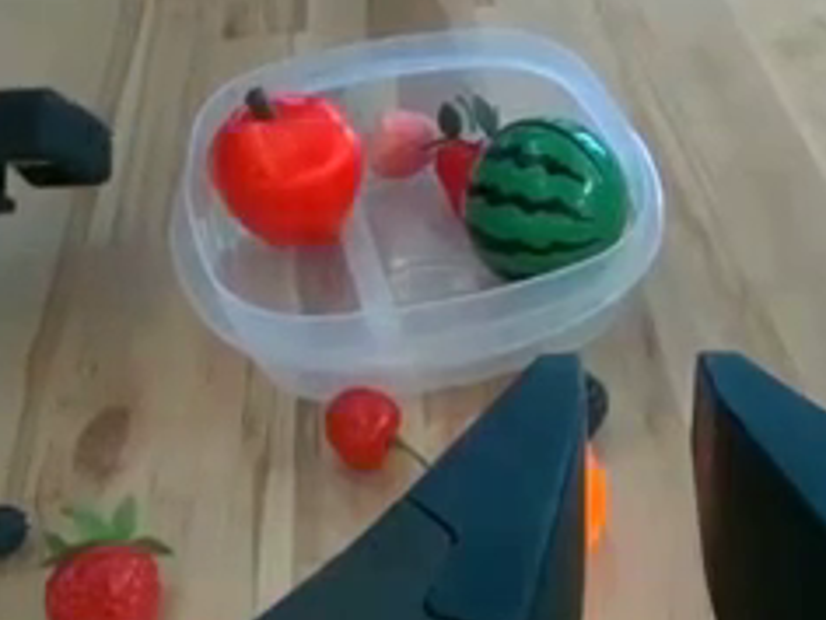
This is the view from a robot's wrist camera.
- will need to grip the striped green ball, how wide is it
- Around 0.058m across.
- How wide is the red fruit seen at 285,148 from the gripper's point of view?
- That'd be about 0.056m.
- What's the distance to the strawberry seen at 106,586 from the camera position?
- Approximately 0.309m.
